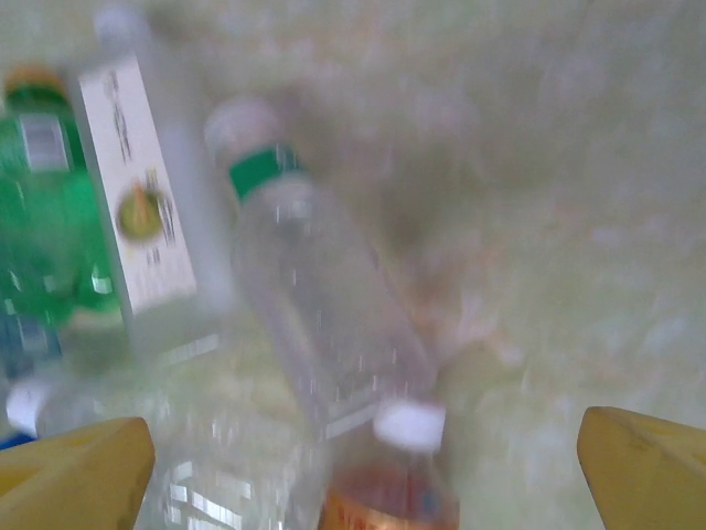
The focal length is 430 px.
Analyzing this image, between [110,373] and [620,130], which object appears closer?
[620,130]

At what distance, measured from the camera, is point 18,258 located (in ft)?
0.67

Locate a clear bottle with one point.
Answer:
(320,309)

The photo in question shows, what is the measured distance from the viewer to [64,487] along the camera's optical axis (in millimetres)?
69

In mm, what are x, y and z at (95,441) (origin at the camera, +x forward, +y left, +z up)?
(79, 49, -33)

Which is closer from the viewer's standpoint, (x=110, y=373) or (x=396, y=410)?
(x=396, y=410)

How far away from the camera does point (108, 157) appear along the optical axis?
0.671ft

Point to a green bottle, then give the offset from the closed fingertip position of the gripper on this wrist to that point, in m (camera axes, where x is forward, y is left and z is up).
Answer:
[50,210], offset (0.121, 0.155, 0.064)

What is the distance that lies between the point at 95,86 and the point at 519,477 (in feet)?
0.93

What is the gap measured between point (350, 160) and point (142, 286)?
0.416 feet

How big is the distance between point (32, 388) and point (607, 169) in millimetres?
306

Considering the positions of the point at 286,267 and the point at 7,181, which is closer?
the point at 286,267

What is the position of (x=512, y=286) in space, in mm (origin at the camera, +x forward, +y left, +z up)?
(219, -80, -11)

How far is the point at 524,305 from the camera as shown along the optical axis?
0.22m

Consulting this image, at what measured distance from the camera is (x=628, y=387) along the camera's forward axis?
0.20 meters

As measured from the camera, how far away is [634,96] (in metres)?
0.22

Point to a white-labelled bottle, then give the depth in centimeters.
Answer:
(138, 199), 19.8 centimeters

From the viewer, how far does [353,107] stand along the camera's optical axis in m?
0.25

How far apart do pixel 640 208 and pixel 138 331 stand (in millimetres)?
248

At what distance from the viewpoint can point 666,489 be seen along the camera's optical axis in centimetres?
6.6
